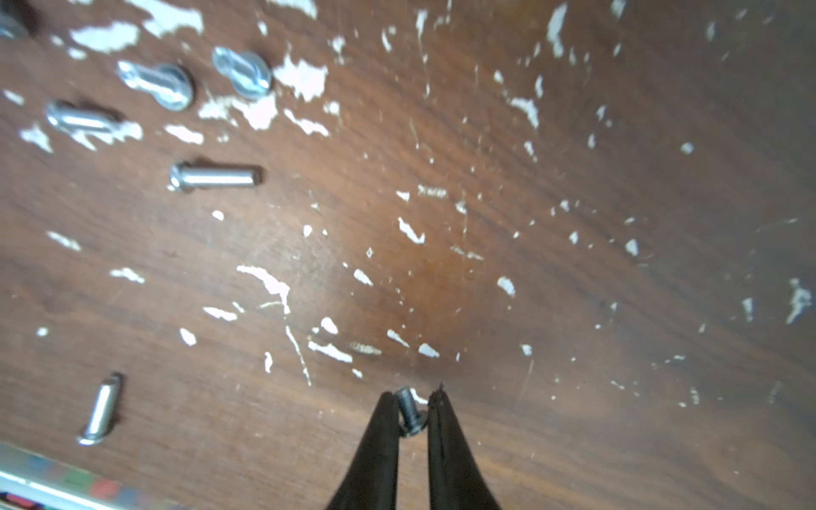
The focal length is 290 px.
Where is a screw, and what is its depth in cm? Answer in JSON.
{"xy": [242, 68], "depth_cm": 8.4}
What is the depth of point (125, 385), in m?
0.11
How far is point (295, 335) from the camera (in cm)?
10.9
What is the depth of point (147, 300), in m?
0.10
